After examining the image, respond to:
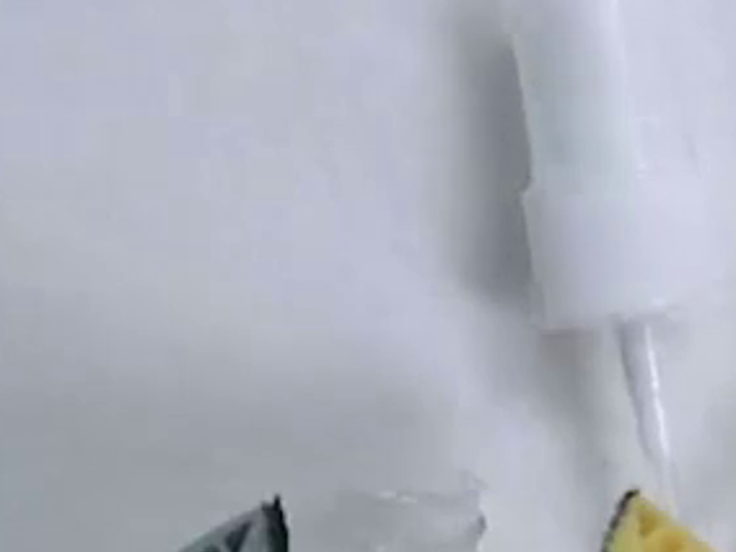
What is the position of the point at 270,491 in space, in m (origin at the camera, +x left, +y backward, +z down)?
(0.012, -0.148, 0.027)

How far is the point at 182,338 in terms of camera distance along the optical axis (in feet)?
0.479

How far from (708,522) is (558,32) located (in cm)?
6.1

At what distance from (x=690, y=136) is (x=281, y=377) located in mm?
56

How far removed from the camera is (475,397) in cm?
14.3

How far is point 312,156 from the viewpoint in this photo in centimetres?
14.1

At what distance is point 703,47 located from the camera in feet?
0.440

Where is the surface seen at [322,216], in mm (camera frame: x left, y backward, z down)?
(5, -142, -7)

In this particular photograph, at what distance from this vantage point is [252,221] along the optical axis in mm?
143

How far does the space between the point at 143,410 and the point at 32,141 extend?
3.6 centimetres

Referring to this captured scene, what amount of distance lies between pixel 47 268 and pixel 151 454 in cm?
2.7

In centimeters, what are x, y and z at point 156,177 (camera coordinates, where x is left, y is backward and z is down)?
(2.6, -14.3, -1.2)

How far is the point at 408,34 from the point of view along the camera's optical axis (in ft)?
0.452

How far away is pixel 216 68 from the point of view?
14.1 cm

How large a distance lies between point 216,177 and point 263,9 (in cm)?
2.0

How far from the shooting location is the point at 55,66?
14.3cm

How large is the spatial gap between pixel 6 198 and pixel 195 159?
24mm

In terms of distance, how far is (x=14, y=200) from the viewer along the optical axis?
14.5cm
